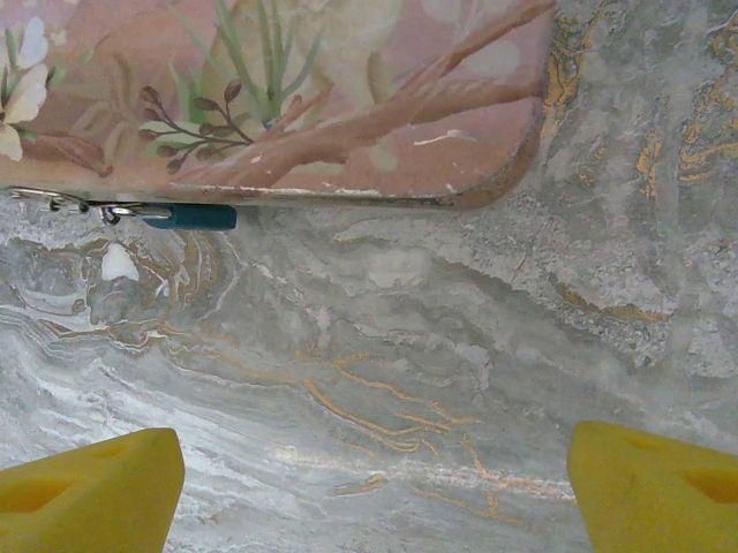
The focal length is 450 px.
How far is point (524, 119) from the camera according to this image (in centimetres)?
7.5

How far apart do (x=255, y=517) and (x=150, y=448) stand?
5.65 inches

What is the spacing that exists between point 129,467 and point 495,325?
12.4 centimetres

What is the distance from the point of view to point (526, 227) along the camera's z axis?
0.157 m

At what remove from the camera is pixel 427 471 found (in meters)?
0.177

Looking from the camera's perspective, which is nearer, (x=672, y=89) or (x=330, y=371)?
(x=672, y=89)

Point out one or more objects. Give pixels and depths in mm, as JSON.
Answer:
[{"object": "pink floral box", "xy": [288, 92], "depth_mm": 87}, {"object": "marble tabletop", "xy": [381, 380], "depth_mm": 179}]

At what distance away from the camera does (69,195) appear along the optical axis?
0.112 metres

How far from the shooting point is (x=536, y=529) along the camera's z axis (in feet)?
0.550

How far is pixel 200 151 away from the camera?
0.093 meters

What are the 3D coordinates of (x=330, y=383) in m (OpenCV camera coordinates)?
(-0.017, 0.044, 0.185)

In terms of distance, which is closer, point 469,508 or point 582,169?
point 582,169

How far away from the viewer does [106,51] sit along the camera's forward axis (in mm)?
97

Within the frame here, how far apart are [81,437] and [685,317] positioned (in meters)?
0.273

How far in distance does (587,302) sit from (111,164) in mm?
147

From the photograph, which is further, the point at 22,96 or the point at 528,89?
the point at 22,96

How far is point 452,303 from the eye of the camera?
16.7 cm

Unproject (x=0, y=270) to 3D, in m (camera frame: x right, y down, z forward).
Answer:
(-0.192, -0.004, 0.231)
